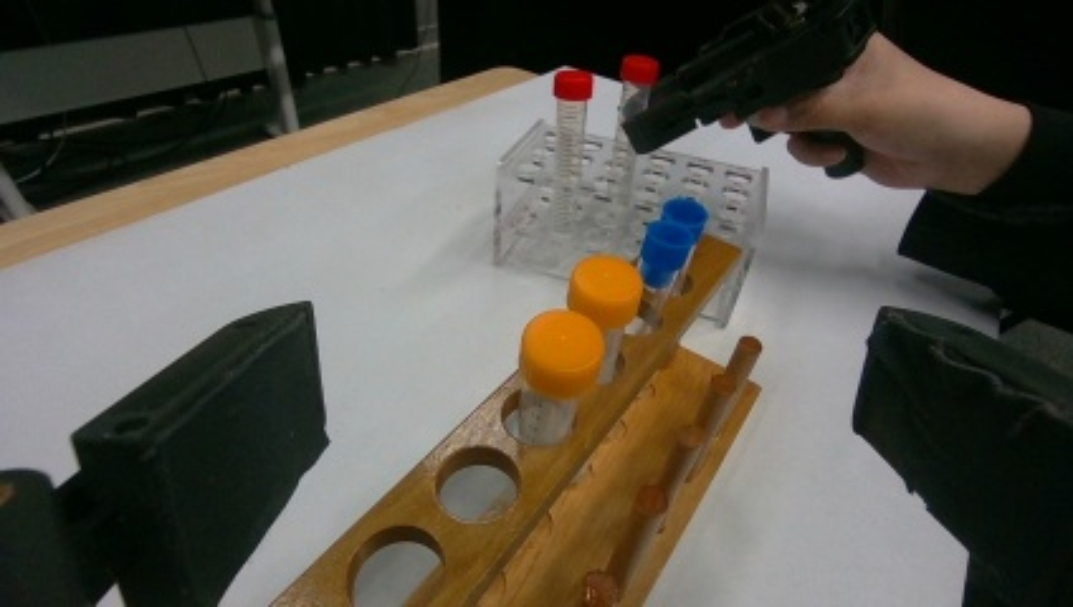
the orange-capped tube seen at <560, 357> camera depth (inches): 5
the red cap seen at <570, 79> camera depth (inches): 11
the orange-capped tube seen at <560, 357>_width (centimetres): 2
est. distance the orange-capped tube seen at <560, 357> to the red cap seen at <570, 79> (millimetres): 200
